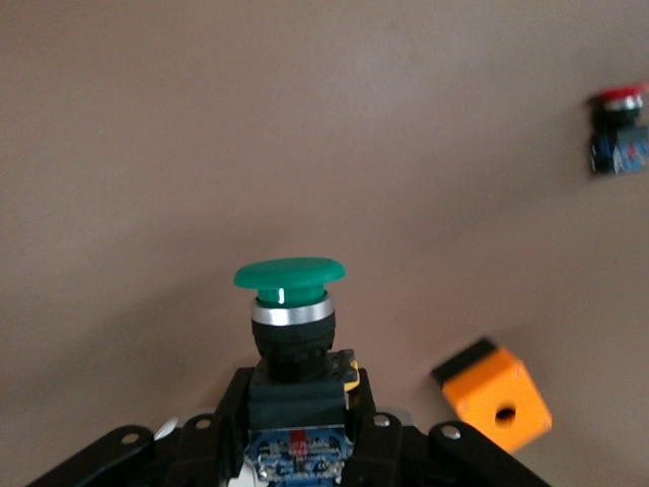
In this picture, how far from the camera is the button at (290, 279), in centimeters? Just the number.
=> 13.1
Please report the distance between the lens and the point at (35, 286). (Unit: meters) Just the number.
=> 0.348
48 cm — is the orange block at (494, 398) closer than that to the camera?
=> Yes
